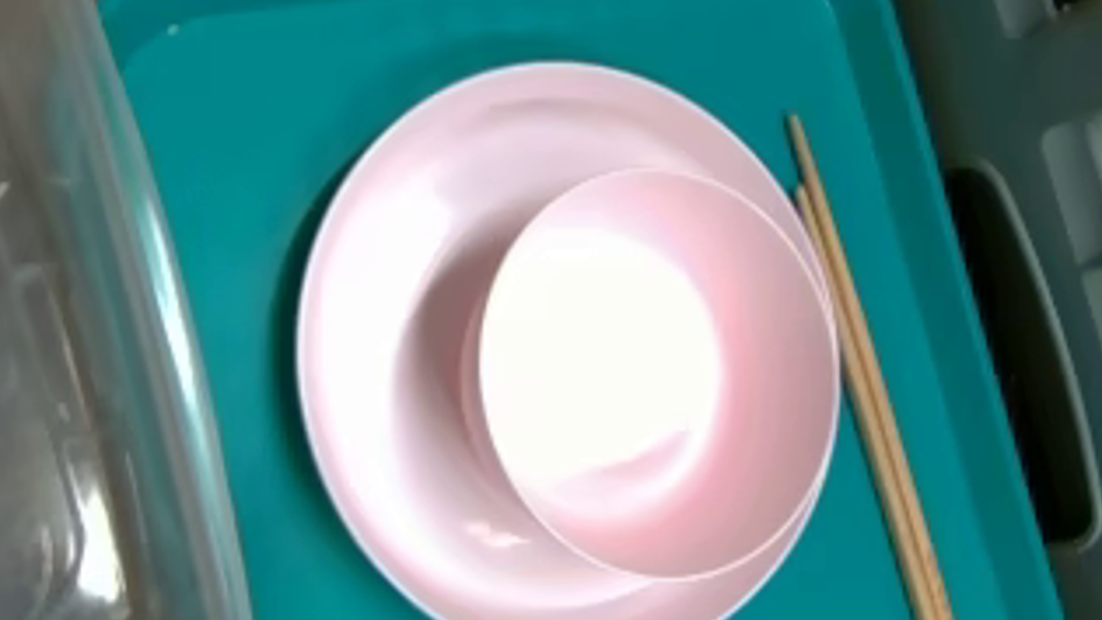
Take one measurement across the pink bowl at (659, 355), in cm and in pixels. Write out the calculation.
Physical span ≈ 12.2 cm
Opposite edges: (657, 173), (657, 576)
Span in the image = 576 − 173 = 403 px
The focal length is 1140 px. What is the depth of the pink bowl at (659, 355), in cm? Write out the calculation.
Distance from the camera = focal length × physical span / span in the image = 1140 × 12.2 / 403 = 34.5 cm
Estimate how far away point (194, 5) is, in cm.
33.5
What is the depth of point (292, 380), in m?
0.335
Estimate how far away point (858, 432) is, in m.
0.415
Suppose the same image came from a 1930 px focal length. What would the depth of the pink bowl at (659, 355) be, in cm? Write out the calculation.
Distance from the camera = focal length × physical span / span in the image = 1930 × 12.2 / 403 = 58.4 cm
